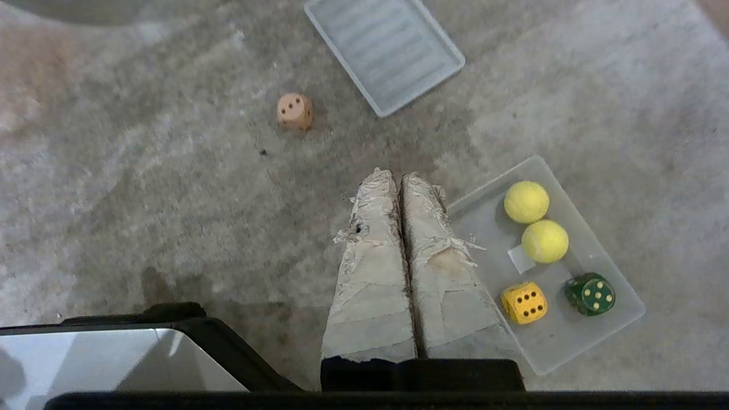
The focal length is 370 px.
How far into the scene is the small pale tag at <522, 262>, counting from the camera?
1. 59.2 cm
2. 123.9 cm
1.
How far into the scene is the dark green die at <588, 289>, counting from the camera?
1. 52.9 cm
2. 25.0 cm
1.
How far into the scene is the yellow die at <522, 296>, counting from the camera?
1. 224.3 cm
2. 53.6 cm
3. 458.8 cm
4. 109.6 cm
2.
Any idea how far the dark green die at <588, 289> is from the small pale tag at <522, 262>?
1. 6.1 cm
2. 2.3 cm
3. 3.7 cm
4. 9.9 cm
4.
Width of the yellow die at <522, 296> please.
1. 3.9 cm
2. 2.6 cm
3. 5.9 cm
3.
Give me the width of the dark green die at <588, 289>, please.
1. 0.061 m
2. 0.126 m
1.
